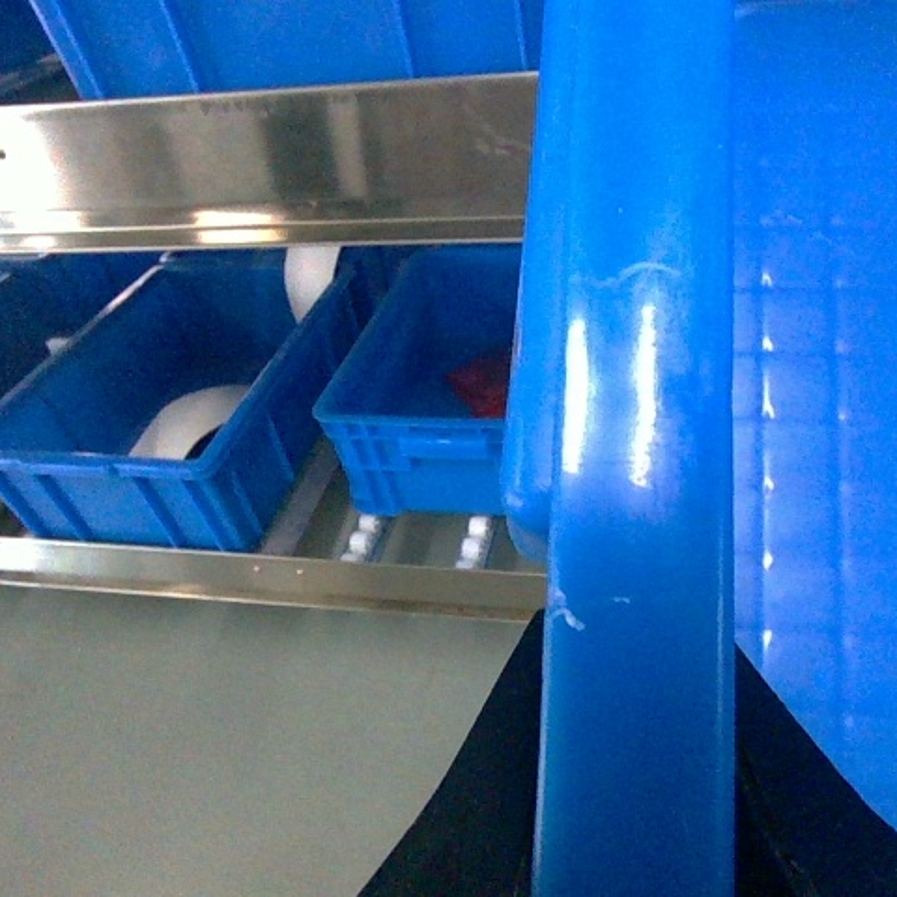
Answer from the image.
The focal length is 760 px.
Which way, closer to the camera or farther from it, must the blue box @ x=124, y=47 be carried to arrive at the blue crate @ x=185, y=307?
Farther

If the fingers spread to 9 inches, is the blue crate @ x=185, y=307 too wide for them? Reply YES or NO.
YES

